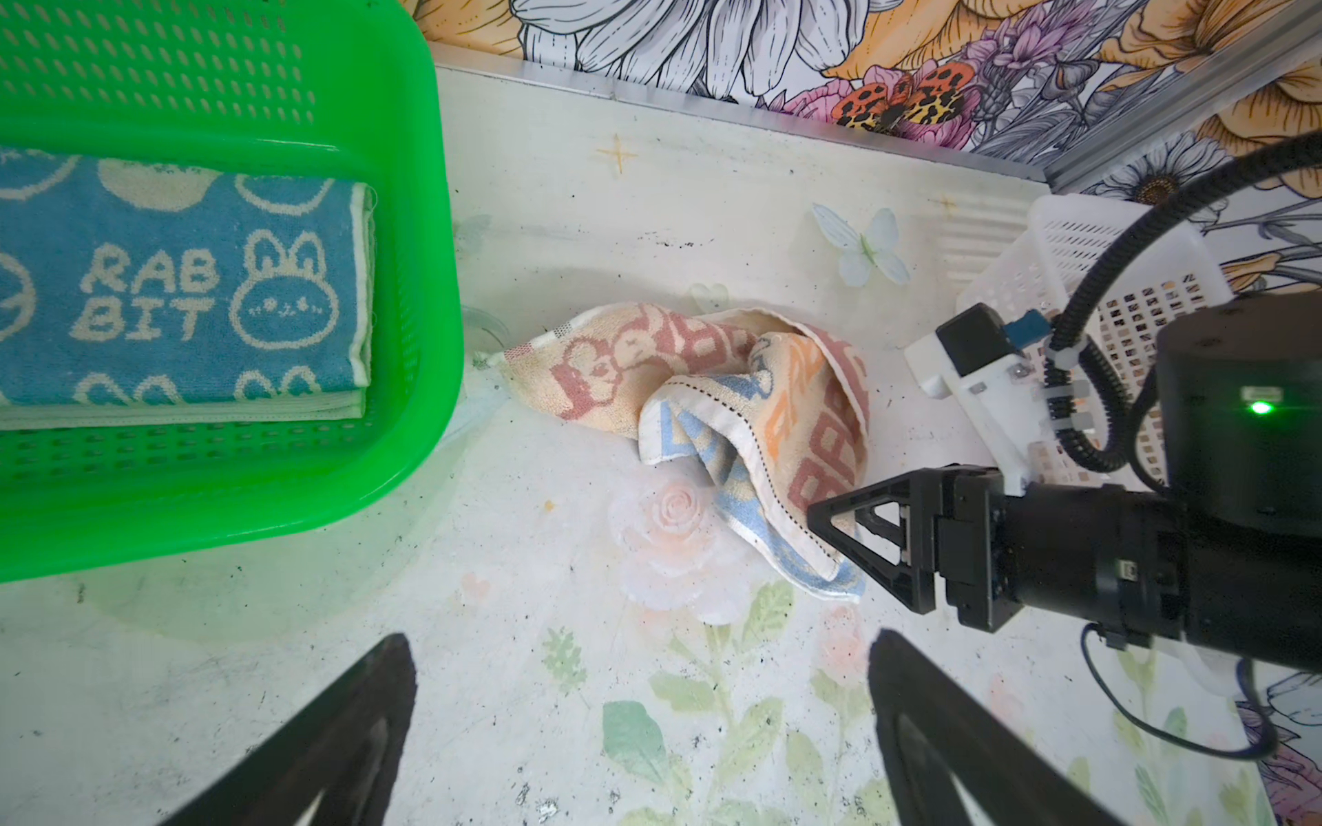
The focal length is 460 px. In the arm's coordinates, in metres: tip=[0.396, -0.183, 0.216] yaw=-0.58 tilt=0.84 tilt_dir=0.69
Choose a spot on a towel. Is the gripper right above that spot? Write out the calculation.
Towel: at (186, 282)
Where the gripper would land: (533, 601)
Gap right in the image ≈ -0.192 m
Gap up in the image ≈ 0.152 m
Image right, in the arm's axes = (cos(yaw), sin(yaw)) = (cos(-0.58), sin(-0.58)) = (0.836, -0.548)
Image up, in the arm's axes = (-sin(yaw), cos(yaw)) = (0.548, 0.836)
Move = gap right * image right + gap up * image up = -0.192 * (0.836, -0.548) + 0.152 * (0.548, 0.836) = (-0.077, 0.232) m
Goal = tip + move = (0.396, -0.183) + (-0.077, 0.232) = (0.319, 0.049) m
Length of the move = sqrt((-0.077)^2 + 0.232^2) = 0.244 m
Lined up (within 0.02 m)? 0.244 >= 0.02, so no
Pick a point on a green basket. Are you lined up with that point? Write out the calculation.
Green basket: at (277, 87)
Where the gripper would land: (533, 601)
Gap right in the image ≈ -0.167 m
Gap up in the image ≈ 0.261 m
Image right, in the arm's axes = (cos(yaw), sin(yaw)) = (cos(-0.58), sin(-0.58)) = (0.836, -0.548)
Image up, in the arm's axes = (-sin(yaw), cos(yaw)) = (0.548, 0.836)
Move = gap right * image right + gap up * image up = -0.167 * (0.836, -0.548) + 0.261 * (0.548, 0.836) = (0.003, 0.310) m
Goal = tip + move = (0.396, -0.183) + (0.003, 0.310) = (0.399, 0.127) m
Length of the move = sqrt(0.003^2 + 0.310^2) = 0.310 m
Lined up (within 0.02 m)? 0.310 >= 0.02, so no
